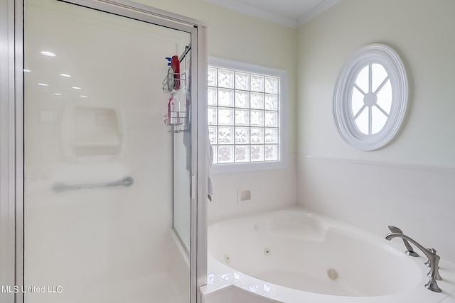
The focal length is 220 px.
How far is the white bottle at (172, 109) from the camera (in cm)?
163.5
